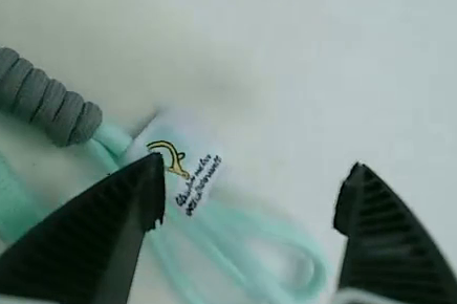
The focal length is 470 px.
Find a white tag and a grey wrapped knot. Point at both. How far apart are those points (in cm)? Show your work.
White tag: at (188, 166), depth ≈ 16.7 cm
Grey wrapped knot: at (31, 92), depth ≈ 15.4 cm
Offset in the image plane ≈ 5.7 cm
Depth offset = 16.7 - 15.4 = 1.3 cm
Straight-line distance = sqrt(offset in the image plane^2 + depth offset^2) = sqrt(5.7^2 + 1.3^2) = 5.8 cm
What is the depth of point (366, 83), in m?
0.180
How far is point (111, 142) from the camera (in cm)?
16.2
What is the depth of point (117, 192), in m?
0.112
